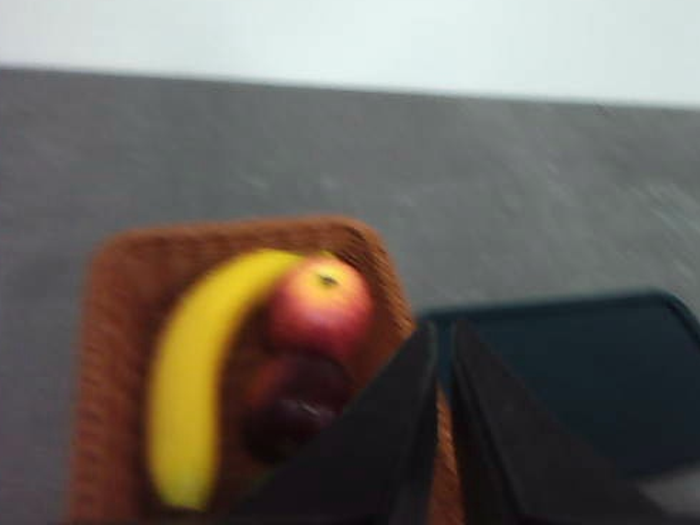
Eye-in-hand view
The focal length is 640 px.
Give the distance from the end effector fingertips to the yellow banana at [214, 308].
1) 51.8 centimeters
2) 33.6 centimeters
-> 2
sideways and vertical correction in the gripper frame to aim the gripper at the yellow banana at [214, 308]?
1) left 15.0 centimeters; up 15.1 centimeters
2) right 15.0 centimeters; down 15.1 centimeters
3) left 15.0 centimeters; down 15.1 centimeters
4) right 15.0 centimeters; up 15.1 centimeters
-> 3
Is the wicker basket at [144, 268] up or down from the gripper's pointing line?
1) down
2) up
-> 1
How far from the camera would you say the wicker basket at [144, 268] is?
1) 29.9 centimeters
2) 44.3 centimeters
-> 2
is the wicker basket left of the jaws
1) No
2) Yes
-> 2
